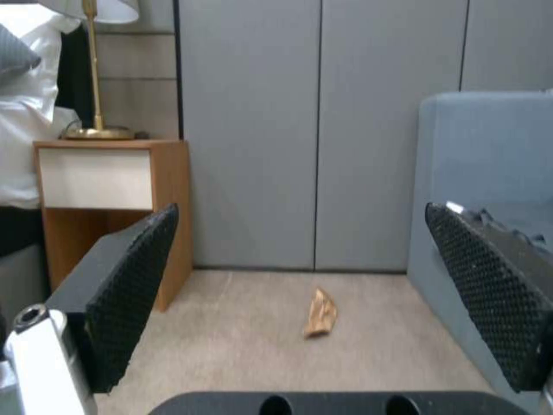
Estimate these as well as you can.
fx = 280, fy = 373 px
Measured from the camera, the closer of the surface at x=249, y=52 and the tan paper bag @ x=321, y=313 is the tan paper bag @ x=321, y=313.
In the real scene, the surface at x=249, y=52 and the tan paper bag @ x=321, y=313 are separated by 77cm, point to point.
The surface at x=224, y=107 sits 113cm from the camera.
The picture puts the surface at x=371, y=145 at a depth of 112cm.
The picture puts the surface at x=165, y=117 at a depth of 115cm.
